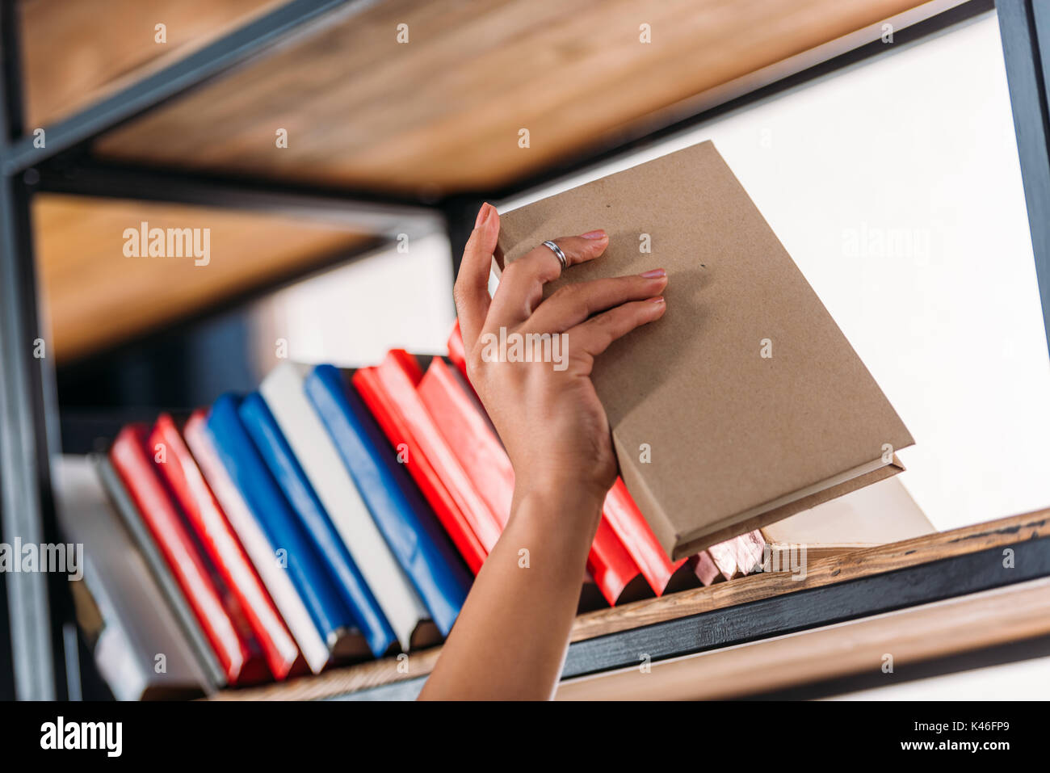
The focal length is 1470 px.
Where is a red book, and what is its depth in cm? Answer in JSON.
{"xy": [610, 513], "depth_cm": 87.1}
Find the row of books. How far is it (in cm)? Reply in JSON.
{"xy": [317, 527], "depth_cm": 98.5}
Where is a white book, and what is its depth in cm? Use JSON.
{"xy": [346, 503], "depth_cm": 96.8}
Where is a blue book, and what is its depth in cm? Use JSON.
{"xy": [392, 496], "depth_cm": 94.4}
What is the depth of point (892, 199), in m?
0.95
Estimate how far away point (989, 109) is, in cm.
91.9
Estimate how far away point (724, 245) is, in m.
0.81
